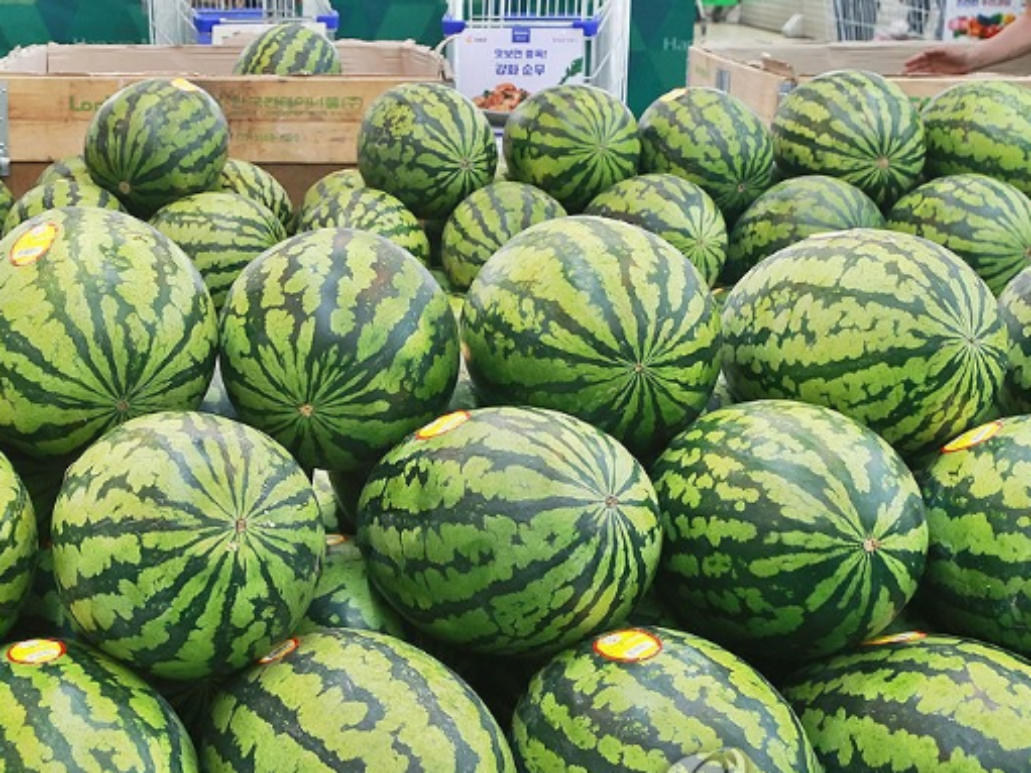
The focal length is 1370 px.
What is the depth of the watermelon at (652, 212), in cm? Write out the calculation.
Edges: (599, 193), (723, 267)
True size ~ 23.1 cm
Size in pixels = sqrt((723 - 599)**2 + (267 - 193)**2) = 144 px
Depth = focal length * true size / size in pixels = 1370 * 23.1 / 144 = 219.8 cm
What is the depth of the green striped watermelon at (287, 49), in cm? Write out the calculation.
Edges: (233, 68), (341, 67)
True size ~ 28.2 cm
Size in pixels = sqrt((341 - 233)**2 + (68 - 67)**2) = 108 px
Depth = focal length * true size / size in pixels = 1370 * 28.2 / 108 = 357.7 cm
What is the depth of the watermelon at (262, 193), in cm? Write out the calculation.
Edges: (223, 168), (294, 215)
True size ~ 15.8 cm
Size in pixels = sqrt((294 - 223)**2 + (215 - 168)**2) = 85 px
Depth = focal length * true size / size in pixels = 1370 * 15.8 / 85 = 254.7 cm
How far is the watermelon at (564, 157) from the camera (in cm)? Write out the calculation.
Edges: (502, 146), (642, 146)
True size ~ 24.1 cm
Size in pixels = 642 - 502 = 140 px
Depth = focal length * true size / size in pixels = 1370 * 24.1 / 140 = 235.8 cm
